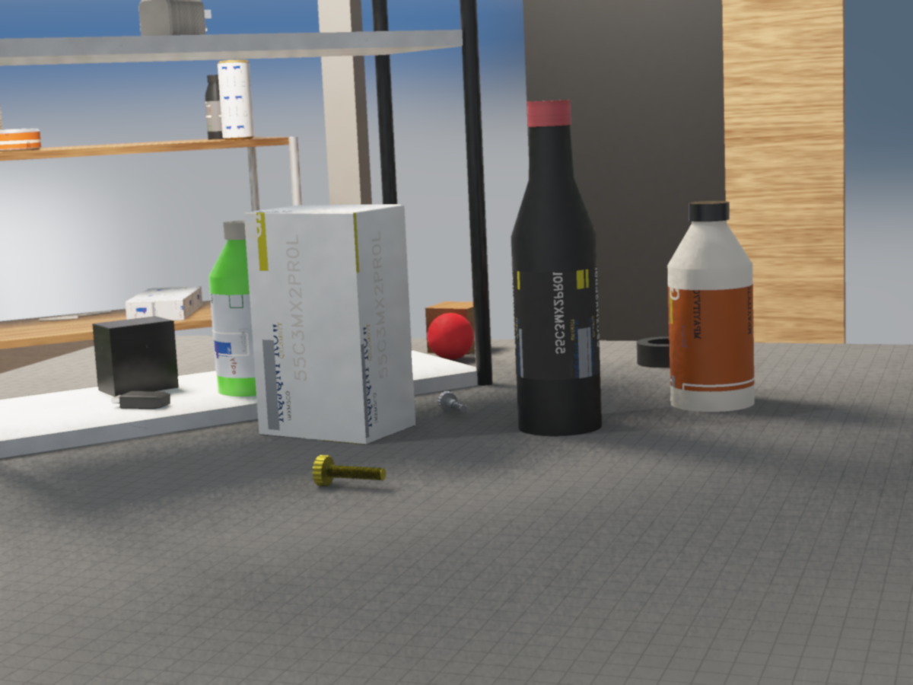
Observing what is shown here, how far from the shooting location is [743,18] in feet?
9.95

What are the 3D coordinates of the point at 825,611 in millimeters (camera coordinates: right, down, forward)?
(166, 121, 667)

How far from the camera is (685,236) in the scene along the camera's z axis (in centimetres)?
109.9

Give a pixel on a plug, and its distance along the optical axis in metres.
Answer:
(173, 17), 1.127 metres

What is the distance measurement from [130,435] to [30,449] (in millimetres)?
73

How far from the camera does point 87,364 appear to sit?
1426mm

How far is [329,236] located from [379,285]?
1.98 inches

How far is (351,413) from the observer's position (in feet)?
3.40

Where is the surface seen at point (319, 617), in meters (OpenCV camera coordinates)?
(-0.064, 0.128, 0.689)

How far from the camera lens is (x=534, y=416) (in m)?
1.04

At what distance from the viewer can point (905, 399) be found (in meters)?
1.10

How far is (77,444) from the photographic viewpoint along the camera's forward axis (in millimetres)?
1074

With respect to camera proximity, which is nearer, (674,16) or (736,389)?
(736,389)

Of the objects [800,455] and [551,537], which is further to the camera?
[800,455]

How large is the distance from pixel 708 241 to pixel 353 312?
267 millimetres

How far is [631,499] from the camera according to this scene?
865 millimetres

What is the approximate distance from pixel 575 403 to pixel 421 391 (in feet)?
0.68

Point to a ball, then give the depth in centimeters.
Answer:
[450,336], 133.7 centimeters

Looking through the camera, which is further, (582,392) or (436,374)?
(436,374)
